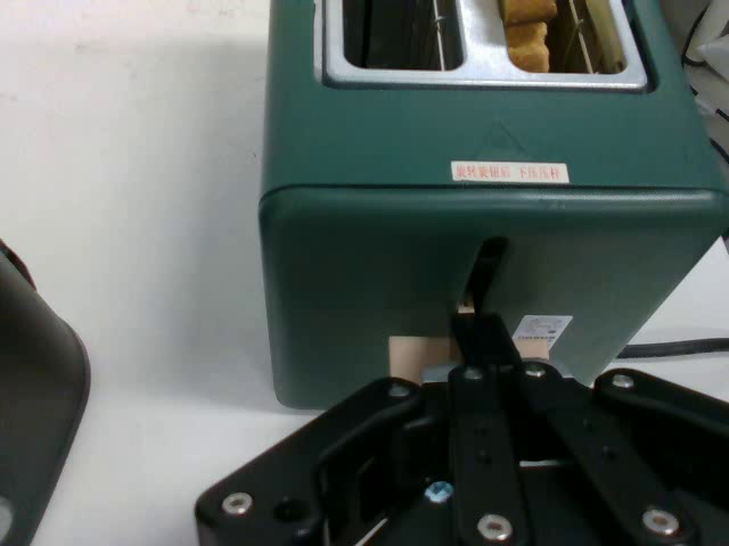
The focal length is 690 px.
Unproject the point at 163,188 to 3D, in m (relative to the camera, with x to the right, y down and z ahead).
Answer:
(-0.104, -0.043, 0.357)

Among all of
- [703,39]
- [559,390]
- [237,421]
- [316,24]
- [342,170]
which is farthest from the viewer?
[703,39]

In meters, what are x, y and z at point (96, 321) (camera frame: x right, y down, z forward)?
(-0.122, 0.022, 0.315)

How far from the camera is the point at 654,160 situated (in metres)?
0.18

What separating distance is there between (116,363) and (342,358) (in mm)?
118

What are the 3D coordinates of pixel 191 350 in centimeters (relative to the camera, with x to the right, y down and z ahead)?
(-7.8, 3.6, 31.0)

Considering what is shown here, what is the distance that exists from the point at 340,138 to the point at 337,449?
87mm

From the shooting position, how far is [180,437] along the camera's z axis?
290mm

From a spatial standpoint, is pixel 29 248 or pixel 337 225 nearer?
pixel 337 225

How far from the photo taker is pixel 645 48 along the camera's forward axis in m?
0.20

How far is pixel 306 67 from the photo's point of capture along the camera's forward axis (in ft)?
0.63

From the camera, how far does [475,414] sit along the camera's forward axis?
0.13 m

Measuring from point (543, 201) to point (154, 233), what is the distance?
0.22 metres

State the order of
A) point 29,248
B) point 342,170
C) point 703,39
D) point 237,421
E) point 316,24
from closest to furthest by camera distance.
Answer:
point 342,170 < point 316,24 < point 237,421 < point 29,248 < point 703,39

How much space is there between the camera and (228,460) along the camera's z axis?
0.29 metres

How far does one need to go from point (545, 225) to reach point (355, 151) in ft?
0.17

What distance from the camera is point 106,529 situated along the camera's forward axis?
0.882ft

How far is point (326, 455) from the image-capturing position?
0.12m

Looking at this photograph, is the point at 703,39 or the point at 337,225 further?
the point at 703,39

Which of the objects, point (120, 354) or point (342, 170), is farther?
point (120, 354)

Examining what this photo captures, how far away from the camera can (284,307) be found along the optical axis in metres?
0.21

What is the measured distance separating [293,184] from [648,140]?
0.10m

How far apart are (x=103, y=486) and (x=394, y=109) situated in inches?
7.65
